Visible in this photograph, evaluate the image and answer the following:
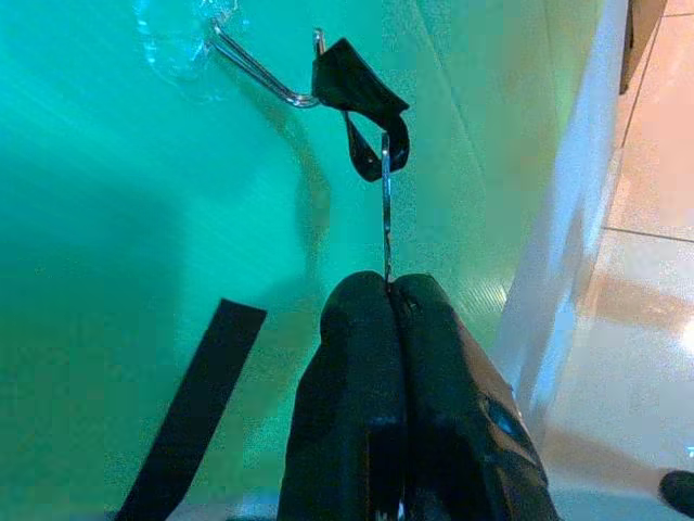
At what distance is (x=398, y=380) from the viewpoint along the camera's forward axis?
66 millimetres

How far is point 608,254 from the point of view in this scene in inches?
32.51

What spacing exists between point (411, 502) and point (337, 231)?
9.5 cm

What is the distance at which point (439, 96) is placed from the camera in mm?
185

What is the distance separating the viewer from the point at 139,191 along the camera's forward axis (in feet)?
0.295

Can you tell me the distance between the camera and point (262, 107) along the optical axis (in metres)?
0.109

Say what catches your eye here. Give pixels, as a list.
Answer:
- silver metal key (385, 206)

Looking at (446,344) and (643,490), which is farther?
(643,490)

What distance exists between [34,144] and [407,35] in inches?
4.96

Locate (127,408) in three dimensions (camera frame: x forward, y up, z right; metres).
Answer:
(0.098, -0.033, -0.050)

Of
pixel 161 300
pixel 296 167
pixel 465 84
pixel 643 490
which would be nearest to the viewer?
pixel 161 300

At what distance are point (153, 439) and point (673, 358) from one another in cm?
87.8

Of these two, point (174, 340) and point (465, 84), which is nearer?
point (174, 340)

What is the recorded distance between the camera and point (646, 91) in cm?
88.1

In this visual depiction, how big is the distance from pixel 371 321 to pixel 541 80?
0.942ft

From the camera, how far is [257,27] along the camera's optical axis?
0.102m

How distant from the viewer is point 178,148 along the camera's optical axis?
9.5 centimetres

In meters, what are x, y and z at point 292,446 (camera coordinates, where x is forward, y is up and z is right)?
(0.061, -0.026, -0.008)
